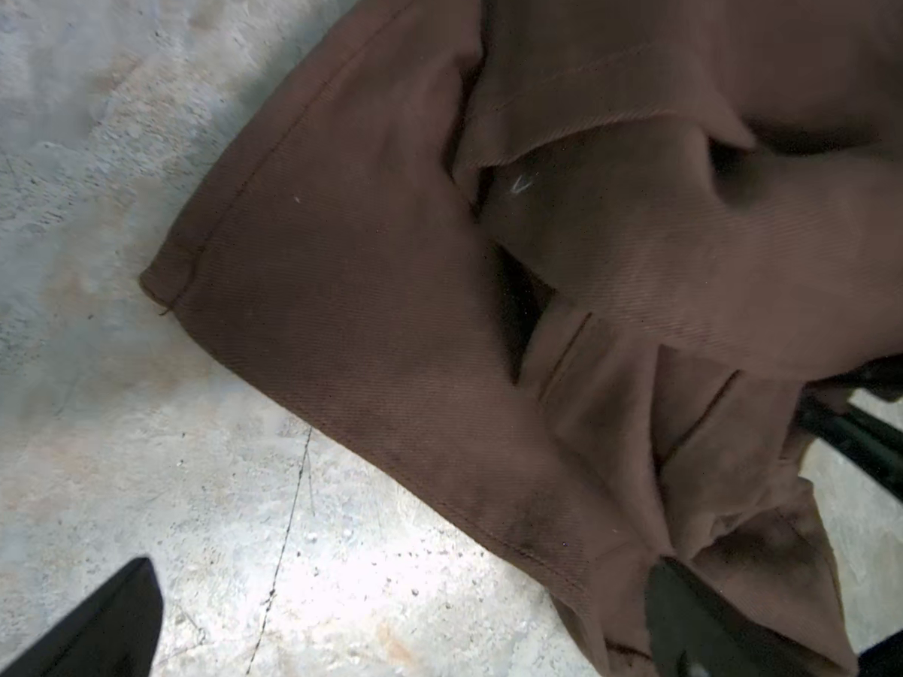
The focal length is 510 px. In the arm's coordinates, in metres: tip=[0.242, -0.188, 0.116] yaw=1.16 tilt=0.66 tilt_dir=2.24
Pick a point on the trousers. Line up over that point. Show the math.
Trousers: at (395, 309)
Spot straight below the gripper: (300, 460)
Offset right in the picture ~ 0.035 m
Offset up in the picture ~ 0.055 m
Picture right, in the arm's axes = (cos(yaw), sin(yaw)) = (cos(1.16), sin(1.16)) = (0.399, 0.917)
Picture up, in the arm's axes = (-sin(yaw), cos(yaw)) = (-0.917, 0.399)
Move = offset right * picture right + offset up * picture up = 0.035 * (0.399, 0.917) + 0.055 * (-0.917, 0.399) = (-0.036, 0.054) m
New position = tip + move = (0.242, -0.188) + (-0.036, 0.054) = (0.206, -0.134) m
Length of the move = sqrt((-0.036)**2 + 0.054**2) = 0.065 m
Lined up to begin with (within 0.02 m)? 0.065 >= 0.02, so no
